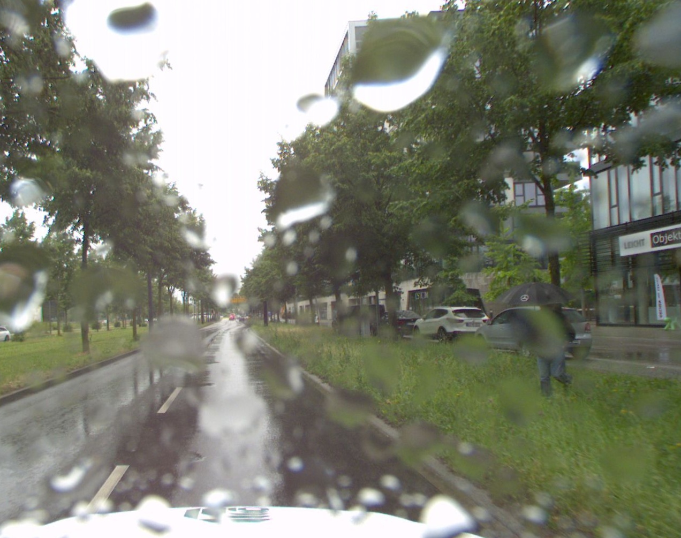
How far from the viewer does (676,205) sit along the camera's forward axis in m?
27.3

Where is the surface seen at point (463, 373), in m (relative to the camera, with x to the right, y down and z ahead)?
(2.27, 2.07, 11.00)

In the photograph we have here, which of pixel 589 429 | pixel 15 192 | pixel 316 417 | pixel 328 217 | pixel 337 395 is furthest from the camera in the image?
pixel 328 217

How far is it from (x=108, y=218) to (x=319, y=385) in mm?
12066

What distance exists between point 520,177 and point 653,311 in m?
21.1

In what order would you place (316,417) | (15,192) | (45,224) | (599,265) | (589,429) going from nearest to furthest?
1. (589,429)
2. (316,417)
3. (15,192)
4. (45,224)
5. (599,265)

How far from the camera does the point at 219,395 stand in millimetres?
9388

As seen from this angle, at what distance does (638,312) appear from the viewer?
2876cm

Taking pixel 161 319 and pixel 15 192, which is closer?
pixel 15 192

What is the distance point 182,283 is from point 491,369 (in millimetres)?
43606

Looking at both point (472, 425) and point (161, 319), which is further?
point (161, 319)

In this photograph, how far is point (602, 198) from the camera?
104 ft

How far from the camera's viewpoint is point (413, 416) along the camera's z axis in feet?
21.4

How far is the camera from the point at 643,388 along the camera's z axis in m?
8.56

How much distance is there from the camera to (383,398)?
7963 millimetres

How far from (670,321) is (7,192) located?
26.1 meters

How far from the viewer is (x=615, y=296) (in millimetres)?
30272

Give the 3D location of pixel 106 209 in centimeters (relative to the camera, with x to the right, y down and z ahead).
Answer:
(-853, -217, 1759)

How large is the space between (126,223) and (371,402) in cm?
1496

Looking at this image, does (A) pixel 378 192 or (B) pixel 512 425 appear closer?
(B) pixel 512 425

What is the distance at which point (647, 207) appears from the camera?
94.3 feet

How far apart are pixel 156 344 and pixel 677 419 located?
958 inches

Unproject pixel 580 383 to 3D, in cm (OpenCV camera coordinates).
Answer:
(333, 169, 853)
